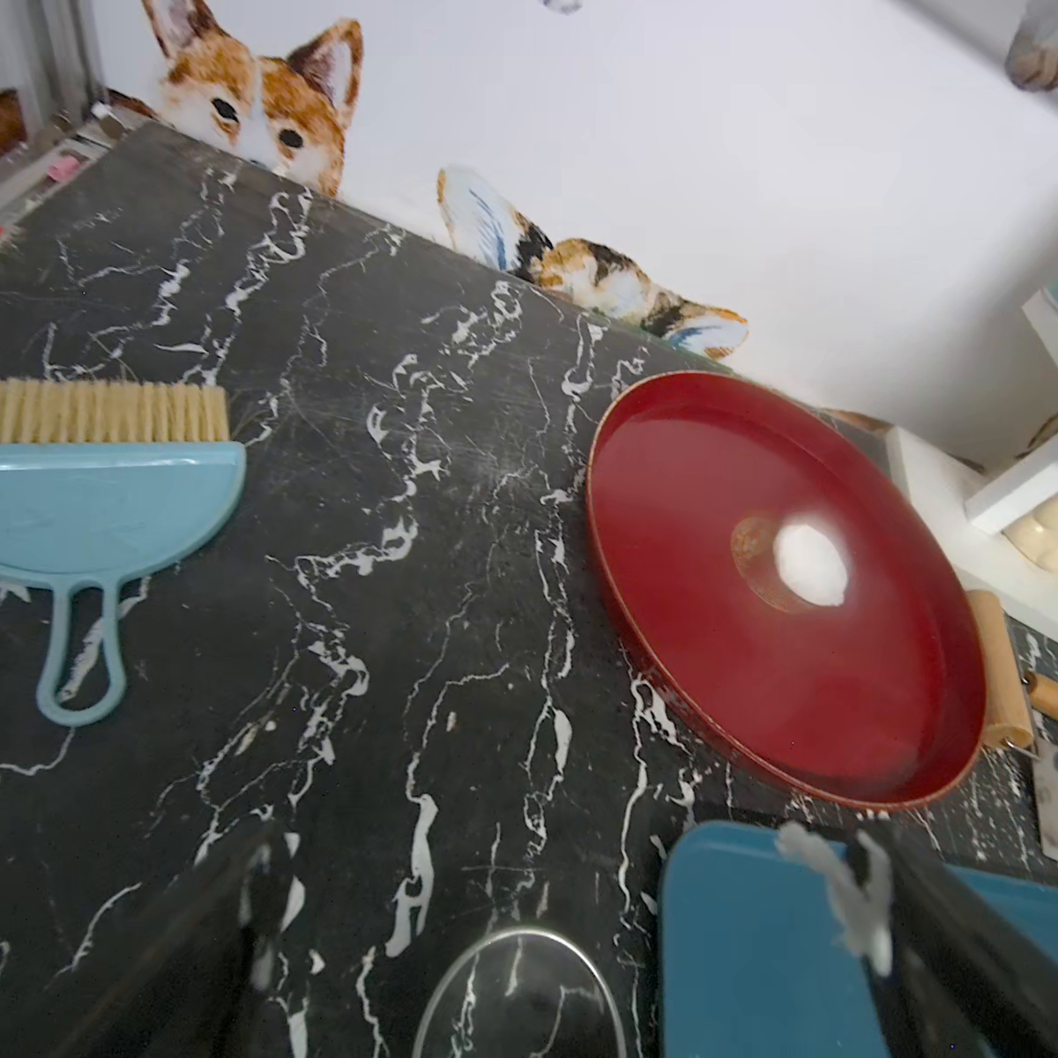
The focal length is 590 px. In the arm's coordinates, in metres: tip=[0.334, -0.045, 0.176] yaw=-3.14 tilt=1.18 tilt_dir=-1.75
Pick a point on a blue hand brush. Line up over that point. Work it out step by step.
Blue hand brush: at (70, 487)
Spot straight below the gripper: (394, 946)
Offset right in the image: about -0.164 m
Offset up in the image: about 0.145 m
Image right, in the arm's axes = (cos(yaw), sin(yaw)) = (cos(-3.14), sin(-3.14)) = (-1.000, -0.002)
Image up, in the arm's axes = (-sin(yaw), cos(yaw)) = (0.002, -1.000)
Move = offset right * image right + offset up * image up = -0.164 * (-1.000, -0.002) + 0.145 * (0.002, -1.000) = (0.164, -0.145) m
New position = tip + move = (0.334, -0.045) + (0.164, -0.145) = (0.498, -0.190) m
Distance to move = sqrt(0.164^2 + (-0.145)^2) = 0.219 m
Already lined up (within 0.02 m)? 0.219 >= 0.02, so no
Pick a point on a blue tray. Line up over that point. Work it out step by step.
Blue tray: at (763, 986)
Spot straight below the gripper: (394, 946)
Offset right in the image: about 0.155 m
Offset up in the image: about -0.009 m
Image right, in the arm's axes = (cos(yaw), sin(yaw)) = (cos(-3.14), sin(-3.14)) = (-1.000, -0.002)
Image up, in the arm's axes = (-sin(yaw), cos(yaw)) = (0.002, -1.000)
Move = offset right * image right + offset up * image up = 0.155 * (-1.000, -0.002) + (-0.009) * (0.002, -1.000) = (-0.155, 0.009) m
New position = tip + move = (0.334, -0.045) + (-0.155, 0.009) = (0.179, -0.036) m
Distance to move = sqrt((-0.155)^2 + 0.009^2) = 0.155 m
Already lined up (within 0.02 m)? 0.155 >= 0.02, so no
